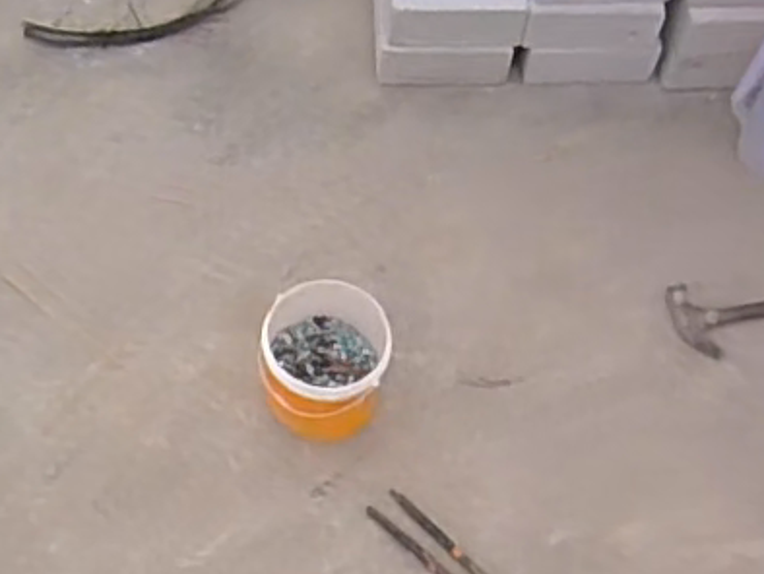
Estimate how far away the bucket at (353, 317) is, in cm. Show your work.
Endpoints: (325, 278), (325, 441)
True size ≈ 20.7 cm
Size in the image = 441 − 278 = 163 px
Focal length ≈ 1080 px
Distance from the camera = focal length × true size / size in the image = 1080 × 20.7 / 163 = 137.2 cm
